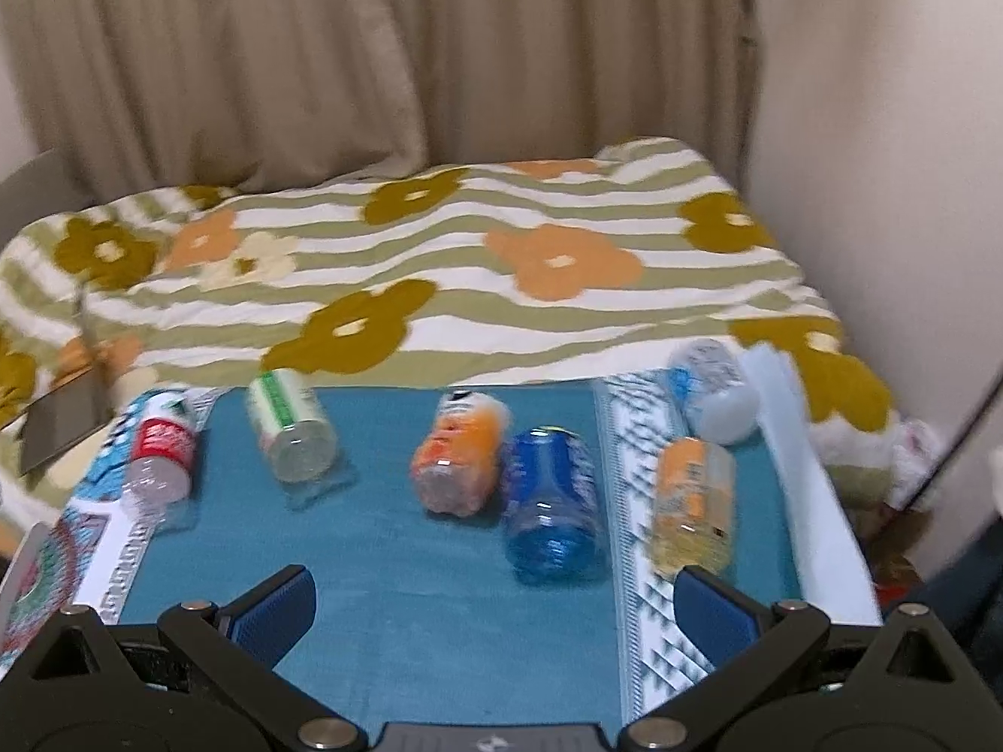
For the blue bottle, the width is 6 centimetres.
